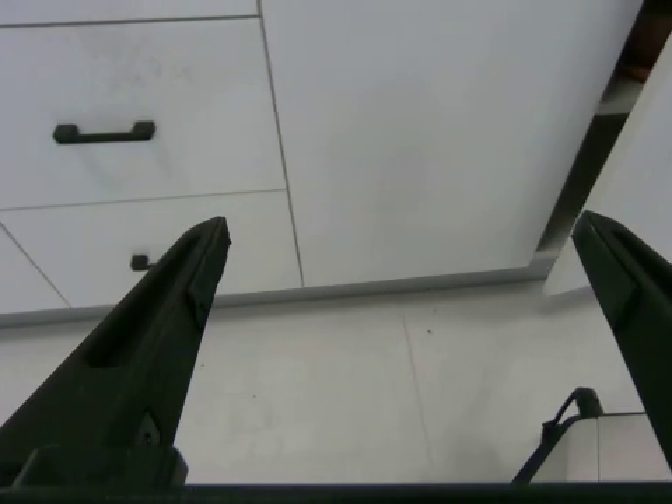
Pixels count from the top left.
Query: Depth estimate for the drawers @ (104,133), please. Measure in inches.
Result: 18.8 inches from the camera.
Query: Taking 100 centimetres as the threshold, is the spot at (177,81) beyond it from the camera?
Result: No.
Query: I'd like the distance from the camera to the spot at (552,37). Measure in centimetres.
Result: 44.1 centimetres or so.
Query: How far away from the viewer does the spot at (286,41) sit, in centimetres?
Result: That's 43.1 centimetres.
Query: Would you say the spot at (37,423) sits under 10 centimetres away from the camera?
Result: Yes.
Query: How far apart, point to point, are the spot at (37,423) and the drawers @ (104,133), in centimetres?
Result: Around 46.7 centimetres, point to point.
